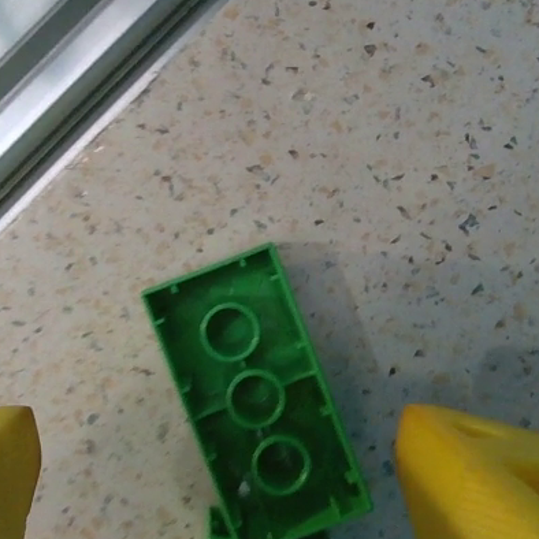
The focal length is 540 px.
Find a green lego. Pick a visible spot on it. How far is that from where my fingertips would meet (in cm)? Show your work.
Where the fingertips would meet: at (216, 432), depth ≈ 9.3 cm
Green lego: at (229, 324), depth ≈ 12.4 cm
Forward = object depth - fingertip depth = 12.4 - 9.3 = 3.1 cm
Right of the fingertips ≈ 0.3 cm
Down from the fingertips ≈ -1.4 cm
Straight-line distance = sqrt(forward^2 + right^2 + down^2) = sqrt(3.1^2 + 0.3^2 + (-1.4)^2) = 3.4 cm
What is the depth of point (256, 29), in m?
0.142
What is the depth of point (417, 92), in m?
0.142
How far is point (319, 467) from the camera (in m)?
0.122
